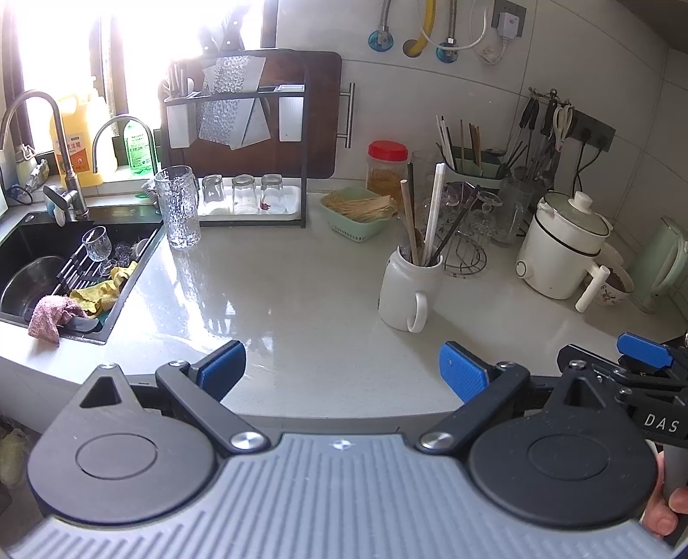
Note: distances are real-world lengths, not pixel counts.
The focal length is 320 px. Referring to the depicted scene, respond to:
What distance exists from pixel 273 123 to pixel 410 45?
37.1cm

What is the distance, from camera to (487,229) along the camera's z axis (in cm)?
65.2

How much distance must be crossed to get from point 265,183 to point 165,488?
0.707 metres

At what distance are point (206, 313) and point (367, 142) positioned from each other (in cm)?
54.9

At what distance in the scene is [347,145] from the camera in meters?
0.707

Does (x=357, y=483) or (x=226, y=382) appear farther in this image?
(x=226, y=382)

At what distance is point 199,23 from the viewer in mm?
413

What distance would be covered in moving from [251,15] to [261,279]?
597mm

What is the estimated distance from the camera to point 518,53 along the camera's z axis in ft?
1.943

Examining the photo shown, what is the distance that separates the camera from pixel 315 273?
607mm

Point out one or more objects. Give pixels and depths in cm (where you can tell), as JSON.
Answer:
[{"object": "black sink", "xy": [64, 267]}, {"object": "dish rack", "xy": [305, 143], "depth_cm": 59.3}, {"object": "white mug", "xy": [406, 290], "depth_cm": 46.1}, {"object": "green basket", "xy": [359, 214], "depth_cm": 67.0}, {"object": "green utensil holder", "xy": [477, 170], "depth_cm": 71.8}, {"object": "white stick", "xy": [432, 211], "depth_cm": 47.4}]

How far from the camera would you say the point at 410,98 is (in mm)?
687

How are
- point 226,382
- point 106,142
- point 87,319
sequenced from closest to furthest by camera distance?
point 226,382 < point 87,319 < point 106,142

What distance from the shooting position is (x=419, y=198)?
770 millimetres

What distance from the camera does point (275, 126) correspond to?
0.585 m

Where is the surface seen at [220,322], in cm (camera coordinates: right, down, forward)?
(-19.7, 8.2, 49.0)

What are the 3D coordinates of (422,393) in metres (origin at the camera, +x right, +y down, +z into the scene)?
(0.112, 0.172, 0.425)

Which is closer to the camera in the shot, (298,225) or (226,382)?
(226,382)
